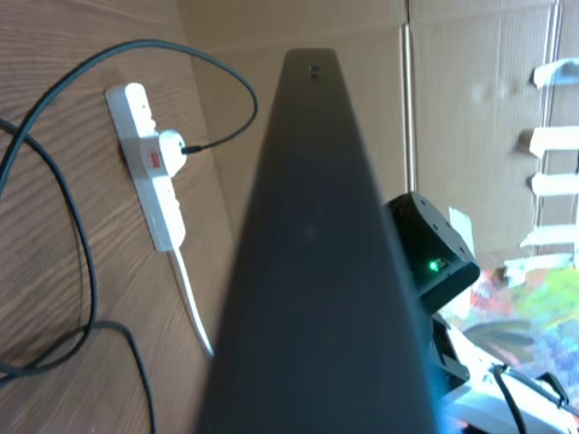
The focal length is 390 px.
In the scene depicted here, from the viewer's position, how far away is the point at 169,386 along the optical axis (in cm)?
49.5

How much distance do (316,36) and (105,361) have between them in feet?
2.275

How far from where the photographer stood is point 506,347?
1.099 metres

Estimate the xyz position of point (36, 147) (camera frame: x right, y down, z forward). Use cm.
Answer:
(-19.8, -5.5, 31.8)

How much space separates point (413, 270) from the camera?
233 millimetres

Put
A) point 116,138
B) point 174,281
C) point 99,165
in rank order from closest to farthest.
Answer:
point 99,165 → point 116,138 → point 174,281

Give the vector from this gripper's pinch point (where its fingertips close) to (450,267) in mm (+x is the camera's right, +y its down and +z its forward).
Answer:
(96, -2, 144)

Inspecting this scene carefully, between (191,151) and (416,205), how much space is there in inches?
13.34

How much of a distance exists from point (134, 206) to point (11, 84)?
0.628 ft

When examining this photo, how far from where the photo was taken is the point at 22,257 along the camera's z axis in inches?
11.44

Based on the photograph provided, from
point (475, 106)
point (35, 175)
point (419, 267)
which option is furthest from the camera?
point (475, 106)

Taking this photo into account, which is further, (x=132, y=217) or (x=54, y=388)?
(x=132, y=217)

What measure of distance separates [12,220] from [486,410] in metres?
0.400

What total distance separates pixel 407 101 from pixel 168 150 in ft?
1.891

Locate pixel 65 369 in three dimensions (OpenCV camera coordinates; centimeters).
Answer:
(-17.6, 12.0, 31.7)

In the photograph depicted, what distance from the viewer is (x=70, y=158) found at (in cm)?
36.4

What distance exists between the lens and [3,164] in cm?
20.0

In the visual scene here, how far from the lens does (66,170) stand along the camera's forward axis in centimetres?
35.7

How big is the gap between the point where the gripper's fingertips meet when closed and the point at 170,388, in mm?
467

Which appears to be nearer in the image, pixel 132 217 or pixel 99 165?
pixel 99 165

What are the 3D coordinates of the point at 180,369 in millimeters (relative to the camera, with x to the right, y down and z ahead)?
(-146, 205, 535)

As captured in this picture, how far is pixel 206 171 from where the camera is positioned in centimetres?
80.3

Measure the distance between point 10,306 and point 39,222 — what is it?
6.8cm

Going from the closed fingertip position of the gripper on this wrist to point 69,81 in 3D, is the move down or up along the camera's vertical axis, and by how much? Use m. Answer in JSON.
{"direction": "up", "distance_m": 0.108}

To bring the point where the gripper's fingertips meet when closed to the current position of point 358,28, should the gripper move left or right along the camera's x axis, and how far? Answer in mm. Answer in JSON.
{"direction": "right", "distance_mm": 137}

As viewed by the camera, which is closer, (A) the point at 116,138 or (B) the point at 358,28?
(A) the point at 116,138

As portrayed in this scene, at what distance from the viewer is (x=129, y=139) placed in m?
0.457
